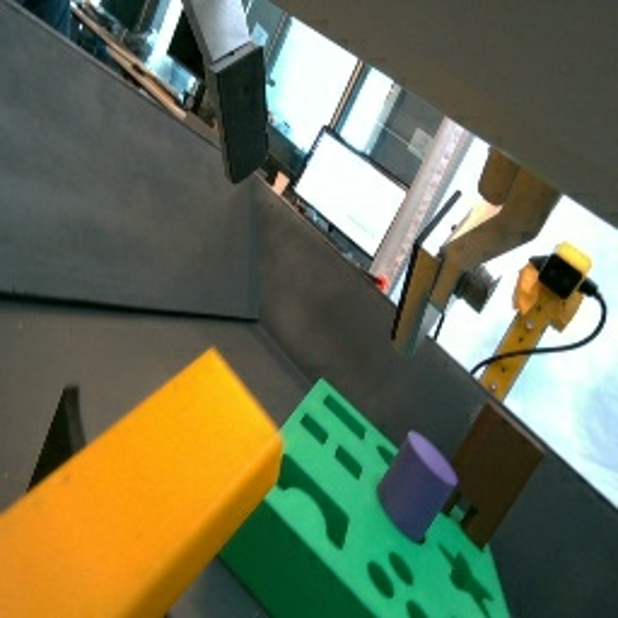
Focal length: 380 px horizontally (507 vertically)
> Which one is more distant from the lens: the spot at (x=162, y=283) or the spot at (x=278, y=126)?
the spot at (x=278, y=126)
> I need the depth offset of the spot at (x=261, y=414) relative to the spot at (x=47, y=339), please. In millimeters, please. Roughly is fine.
around -143 mm
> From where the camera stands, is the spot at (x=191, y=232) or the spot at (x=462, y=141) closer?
the spot at (x=191, y=232)
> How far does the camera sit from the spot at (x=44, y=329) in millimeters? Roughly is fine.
around 310 mm
